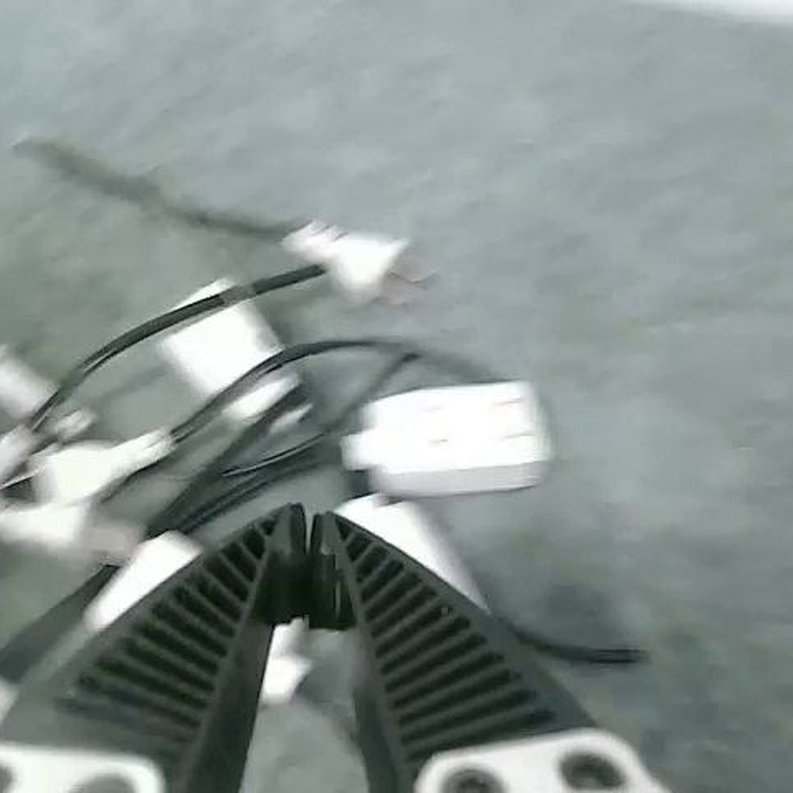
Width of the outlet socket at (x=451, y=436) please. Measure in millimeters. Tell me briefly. About 34 millimeters across.
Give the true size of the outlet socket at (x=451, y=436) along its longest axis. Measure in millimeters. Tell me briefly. Roughly 69 millimeters.
